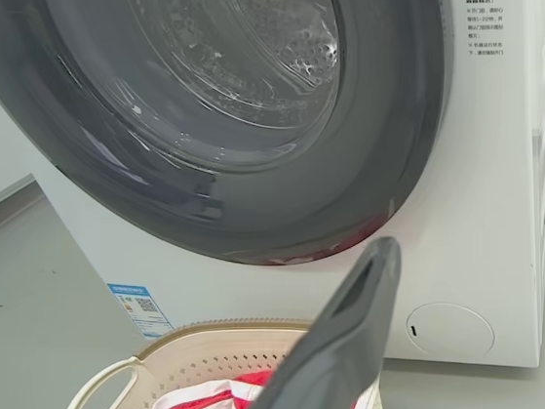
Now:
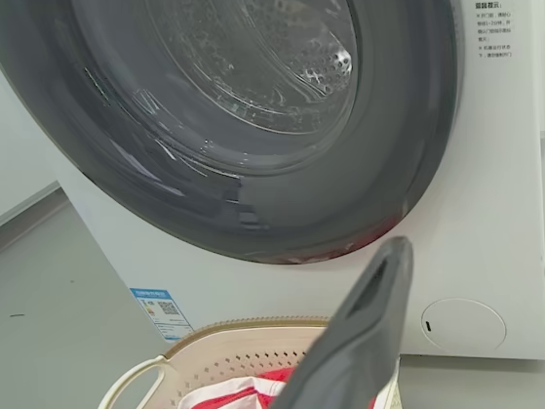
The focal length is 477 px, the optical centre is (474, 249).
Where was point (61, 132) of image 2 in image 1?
[32, 121]
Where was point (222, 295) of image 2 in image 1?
[202, 293]
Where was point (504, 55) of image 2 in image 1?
[495, 52]
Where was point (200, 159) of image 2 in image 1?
[177, 153]
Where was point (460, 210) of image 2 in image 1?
[448, 213]
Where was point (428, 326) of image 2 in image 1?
[413, 330]
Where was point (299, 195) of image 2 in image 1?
[279, 194]
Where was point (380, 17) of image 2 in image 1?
[365, 8]
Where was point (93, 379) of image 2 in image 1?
[69, 375]
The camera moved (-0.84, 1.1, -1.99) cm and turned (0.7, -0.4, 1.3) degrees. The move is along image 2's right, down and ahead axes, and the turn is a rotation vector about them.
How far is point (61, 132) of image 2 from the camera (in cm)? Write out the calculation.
Match in image 1: (32, 121)
Lens distortion: too large to triangulate
Depth: about 48.1 cm
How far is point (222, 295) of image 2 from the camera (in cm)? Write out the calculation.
Match in image 1: (202, 293)
Lens distortion: small
Corrected for the turn = (202, 293) rotated by (-0.7, 0.4, -1.3) degrees = (207, 305)
Shift in x = 207 - 222 = -15 px
Pixels from centre = 207 - 474 = -267 px
Depth = (focal length * move right - pixels from centre * move ahead) / shift = (477 * (-0.84) - (-267) * (-1.99)) / (-15) = (-400.68 - 531.33) / (-15) = -932.01 / (-15) = 62.1 cm
